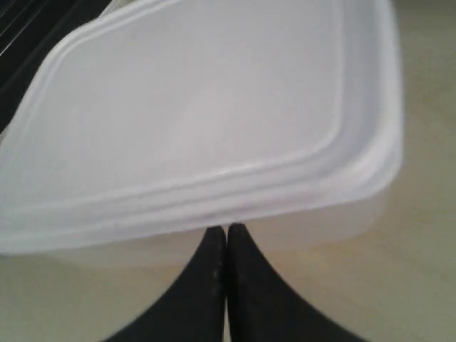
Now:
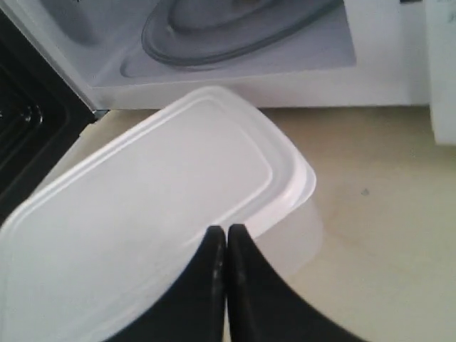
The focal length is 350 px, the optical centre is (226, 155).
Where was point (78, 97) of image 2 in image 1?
out of view
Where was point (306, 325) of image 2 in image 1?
on the gripper
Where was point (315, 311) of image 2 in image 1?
on the gripper
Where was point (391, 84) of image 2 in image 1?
out of view
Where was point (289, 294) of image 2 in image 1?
on the gripper
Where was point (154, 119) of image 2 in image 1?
out of view
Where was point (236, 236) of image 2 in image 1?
on the gripper
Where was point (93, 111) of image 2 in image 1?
out of view
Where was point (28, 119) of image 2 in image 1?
out of view
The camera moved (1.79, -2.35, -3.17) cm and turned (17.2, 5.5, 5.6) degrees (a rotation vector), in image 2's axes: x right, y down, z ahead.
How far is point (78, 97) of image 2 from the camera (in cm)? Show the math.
Match in image 1: out of view, so can't triangulate
Estimated depth: about 37.6 cm
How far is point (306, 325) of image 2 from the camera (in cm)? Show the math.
Match in image 1: it moves with the camera, so can't triangulate
Estimated depth: about 6.4 cm
